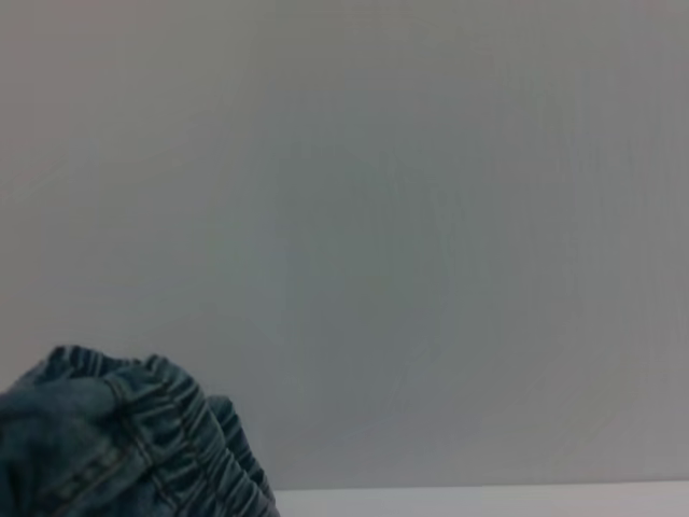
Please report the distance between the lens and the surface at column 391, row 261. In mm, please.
393 millimeters
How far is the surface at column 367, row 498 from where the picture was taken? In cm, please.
43.9 centimeters
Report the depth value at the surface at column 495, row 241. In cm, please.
37.1 centimeters
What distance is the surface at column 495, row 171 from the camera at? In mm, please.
359 millimeters
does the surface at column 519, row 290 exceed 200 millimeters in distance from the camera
yes
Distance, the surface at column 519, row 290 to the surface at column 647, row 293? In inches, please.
2.6 inches
